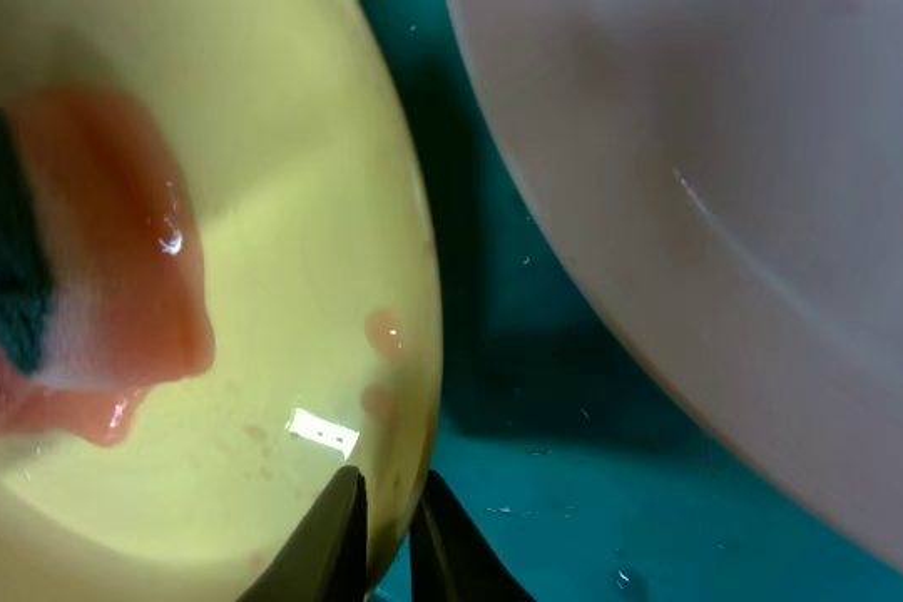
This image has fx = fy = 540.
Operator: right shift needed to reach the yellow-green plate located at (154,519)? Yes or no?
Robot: no
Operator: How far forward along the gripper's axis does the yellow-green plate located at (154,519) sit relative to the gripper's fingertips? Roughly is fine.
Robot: 0.03 metres forward.
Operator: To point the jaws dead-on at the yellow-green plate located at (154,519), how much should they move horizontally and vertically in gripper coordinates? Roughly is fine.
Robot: 0.06 metres left / 0.04 metres down.
